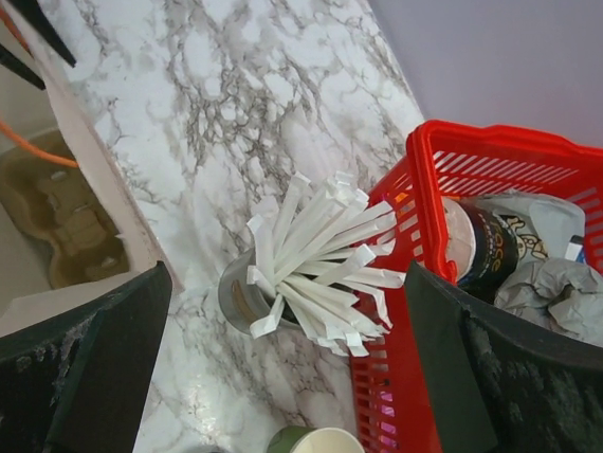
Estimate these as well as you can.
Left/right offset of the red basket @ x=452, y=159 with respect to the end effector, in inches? right: 6.7 in
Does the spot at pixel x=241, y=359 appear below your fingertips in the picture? yes
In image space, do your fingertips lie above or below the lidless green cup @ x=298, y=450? above
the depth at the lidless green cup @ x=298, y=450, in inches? roughly 15.4 in
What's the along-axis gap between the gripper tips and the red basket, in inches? roughly 10.2 in
